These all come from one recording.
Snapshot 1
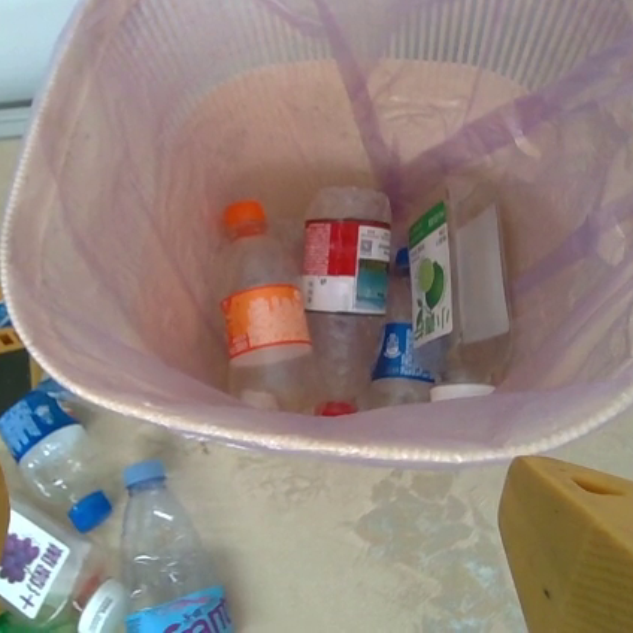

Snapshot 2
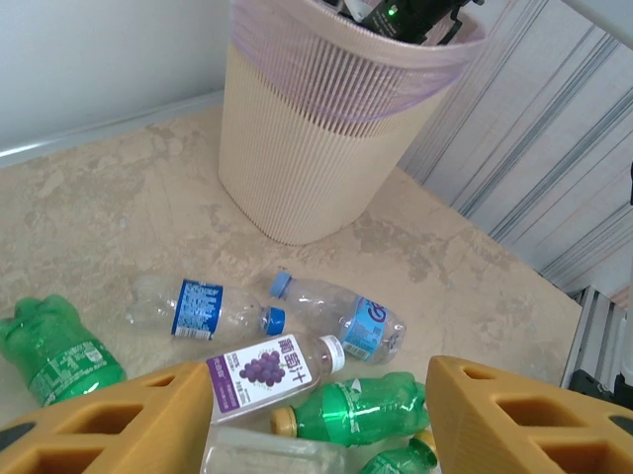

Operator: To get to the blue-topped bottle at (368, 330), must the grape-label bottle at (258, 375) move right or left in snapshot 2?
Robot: Right
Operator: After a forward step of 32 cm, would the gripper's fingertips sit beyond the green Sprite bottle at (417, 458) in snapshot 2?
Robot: Yes
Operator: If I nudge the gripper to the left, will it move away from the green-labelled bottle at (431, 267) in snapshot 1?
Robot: Yes
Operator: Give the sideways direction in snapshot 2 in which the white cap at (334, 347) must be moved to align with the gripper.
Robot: Left
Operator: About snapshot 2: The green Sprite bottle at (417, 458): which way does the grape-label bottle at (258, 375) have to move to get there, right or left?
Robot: Right
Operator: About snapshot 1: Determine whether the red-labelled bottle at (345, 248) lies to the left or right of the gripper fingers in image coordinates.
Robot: Right
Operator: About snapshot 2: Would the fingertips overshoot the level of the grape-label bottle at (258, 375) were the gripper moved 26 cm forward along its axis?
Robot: Yes
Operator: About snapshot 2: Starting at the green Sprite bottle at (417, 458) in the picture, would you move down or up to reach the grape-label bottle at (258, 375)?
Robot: Up
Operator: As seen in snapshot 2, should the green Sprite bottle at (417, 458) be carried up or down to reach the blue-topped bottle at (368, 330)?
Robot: Up
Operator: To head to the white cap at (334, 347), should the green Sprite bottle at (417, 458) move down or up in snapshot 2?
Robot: Up
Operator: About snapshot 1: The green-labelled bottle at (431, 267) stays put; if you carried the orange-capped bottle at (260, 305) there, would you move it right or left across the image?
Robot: Right
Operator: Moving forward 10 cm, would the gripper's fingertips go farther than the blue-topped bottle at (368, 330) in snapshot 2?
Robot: No
